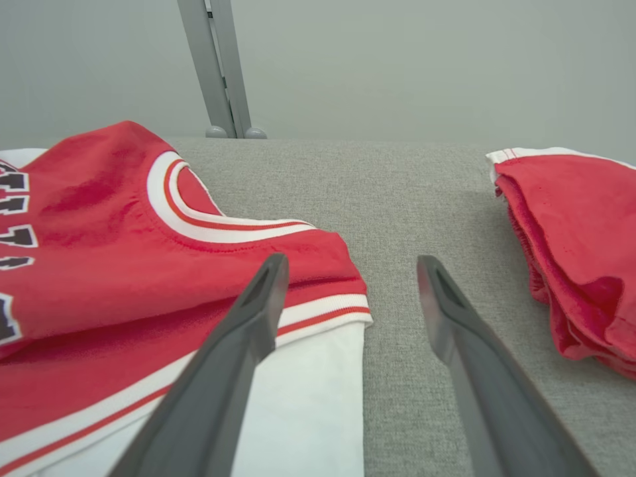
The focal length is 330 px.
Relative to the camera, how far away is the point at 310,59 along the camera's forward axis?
1.776 feet

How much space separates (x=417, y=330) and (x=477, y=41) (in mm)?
545

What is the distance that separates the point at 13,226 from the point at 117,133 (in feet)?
0.267

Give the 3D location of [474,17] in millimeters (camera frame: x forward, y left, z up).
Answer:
(487, -242, 345)

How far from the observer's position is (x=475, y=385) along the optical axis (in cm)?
6.6

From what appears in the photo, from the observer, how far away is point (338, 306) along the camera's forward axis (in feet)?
0.536

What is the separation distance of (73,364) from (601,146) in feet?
2.871

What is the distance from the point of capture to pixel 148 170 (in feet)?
0.726

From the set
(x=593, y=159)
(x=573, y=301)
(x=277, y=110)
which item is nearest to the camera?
(x=573, y=301)

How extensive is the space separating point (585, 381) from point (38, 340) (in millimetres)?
258

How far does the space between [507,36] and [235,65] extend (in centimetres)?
44.8

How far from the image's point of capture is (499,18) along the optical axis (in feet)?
1.592

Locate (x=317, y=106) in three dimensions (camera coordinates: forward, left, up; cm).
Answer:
(59.7, 0.2, 24.1)

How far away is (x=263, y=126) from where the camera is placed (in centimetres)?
62.9

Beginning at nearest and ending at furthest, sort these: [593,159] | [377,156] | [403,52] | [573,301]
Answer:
[573,301] → [593,159] → [377,156] → [403,52]

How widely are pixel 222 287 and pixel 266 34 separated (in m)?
0.500

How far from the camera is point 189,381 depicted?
0.065 m

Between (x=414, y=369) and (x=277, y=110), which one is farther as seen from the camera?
(x=277, y=110)

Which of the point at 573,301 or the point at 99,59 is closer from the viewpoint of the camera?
the point at 573,301

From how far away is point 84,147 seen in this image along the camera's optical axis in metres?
0.207

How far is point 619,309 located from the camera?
116 mm

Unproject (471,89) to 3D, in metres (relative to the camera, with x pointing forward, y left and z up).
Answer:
(0.562, -0.272, 0.266)
